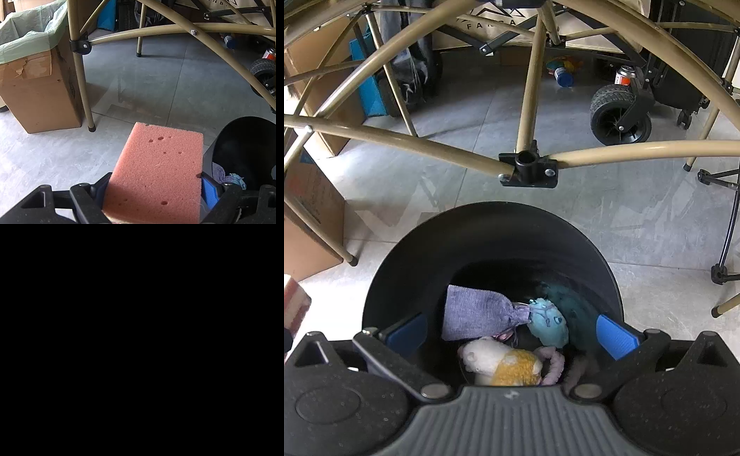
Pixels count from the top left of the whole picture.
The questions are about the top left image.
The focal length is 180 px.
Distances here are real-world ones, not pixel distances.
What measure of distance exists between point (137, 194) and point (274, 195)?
0.282ft

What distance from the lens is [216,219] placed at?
0.185ft

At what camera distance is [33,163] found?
1.566 feet

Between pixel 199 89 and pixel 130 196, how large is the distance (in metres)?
0.656

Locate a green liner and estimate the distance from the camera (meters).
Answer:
(21,43), 0.280 meters

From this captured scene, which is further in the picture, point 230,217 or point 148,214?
point 148,214

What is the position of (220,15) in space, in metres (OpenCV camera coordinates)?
(0.310, -0.393, 0.582)

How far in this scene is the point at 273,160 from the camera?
0.294 meters

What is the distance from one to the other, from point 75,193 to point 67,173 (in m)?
0.441

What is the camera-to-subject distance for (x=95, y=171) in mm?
478

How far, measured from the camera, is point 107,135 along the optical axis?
1.811ft

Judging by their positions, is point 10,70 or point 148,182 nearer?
point 148,182

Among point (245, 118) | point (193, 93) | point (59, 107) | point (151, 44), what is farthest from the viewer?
point (151, 44)

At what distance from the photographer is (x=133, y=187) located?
0.378 feet

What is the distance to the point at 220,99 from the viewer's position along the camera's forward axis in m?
0.673

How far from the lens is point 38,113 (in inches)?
18.51

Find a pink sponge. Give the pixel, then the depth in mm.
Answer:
(158,175), 122 mm

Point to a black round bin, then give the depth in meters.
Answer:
(261, 153), 0.321 meters

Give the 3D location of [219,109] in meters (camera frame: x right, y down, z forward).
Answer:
(0.309, -0.013, 0.640)

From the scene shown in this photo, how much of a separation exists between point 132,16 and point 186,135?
2.644 feet
